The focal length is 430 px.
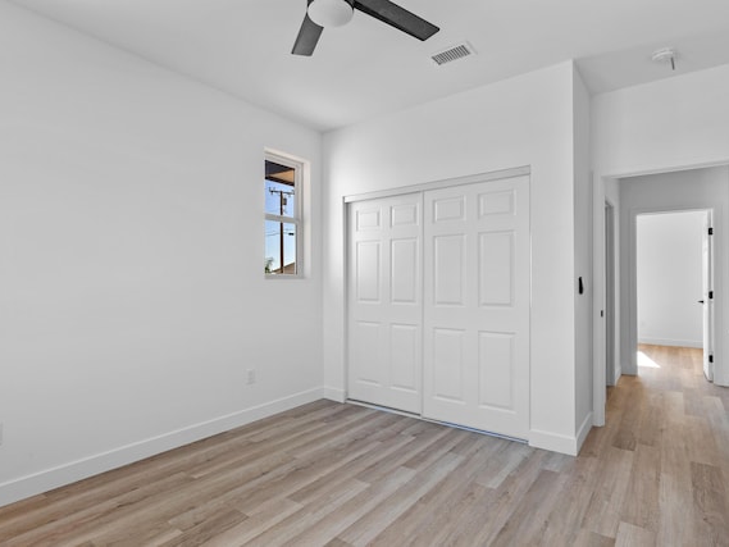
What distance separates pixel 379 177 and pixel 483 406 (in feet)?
7.50

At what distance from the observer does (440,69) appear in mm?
3291

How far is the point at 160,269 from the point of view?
3168 millimetres

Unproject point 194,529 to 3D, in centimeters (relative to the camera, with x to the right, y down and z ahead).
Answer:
(-87, 130, 218)

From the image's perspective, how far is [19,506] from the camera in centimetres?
237

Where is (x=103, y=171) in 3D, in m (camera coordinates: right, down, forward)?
(-1.74, -0.68, 2.85)

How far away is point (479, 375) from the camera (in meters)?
3.64

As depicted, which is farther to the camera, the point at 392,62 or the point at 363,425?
the point at 363,425

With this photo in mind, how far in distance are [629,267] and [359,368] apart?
12.4ft

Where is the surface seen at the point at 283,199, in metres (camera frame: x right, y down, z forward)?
(-0.82, -0.75, 4.35)

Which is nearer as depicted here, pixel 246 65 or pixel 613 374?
pixel 246 65

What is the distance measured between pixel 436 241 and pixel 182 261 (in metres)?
2.14

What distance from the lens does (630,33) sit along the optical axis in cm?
283

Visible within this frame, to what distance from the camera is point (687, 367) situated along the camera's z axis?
6.09m

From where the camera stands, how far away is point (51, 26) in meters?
2.63

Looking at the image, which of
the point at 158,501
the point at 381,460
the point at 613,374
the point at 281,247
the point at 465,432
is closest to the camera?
the point at 158,501

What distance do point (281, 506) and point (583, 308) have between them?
104 inches

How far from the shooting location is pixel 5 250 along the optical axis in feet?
7.96

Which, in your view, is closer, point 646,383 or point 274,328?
point 274,328

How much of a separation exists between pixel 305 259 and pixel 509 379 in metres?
2.28

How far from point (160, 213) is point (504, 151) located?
8.83 feet

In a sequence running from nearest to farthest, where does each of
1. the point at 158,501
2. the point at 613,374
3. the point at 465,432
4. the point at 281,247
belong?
the point at 158,501 < the point at 465,432 < the point at 281,247 < the point at 613,374

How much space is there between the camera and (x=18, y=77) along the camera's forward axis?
8.16ft
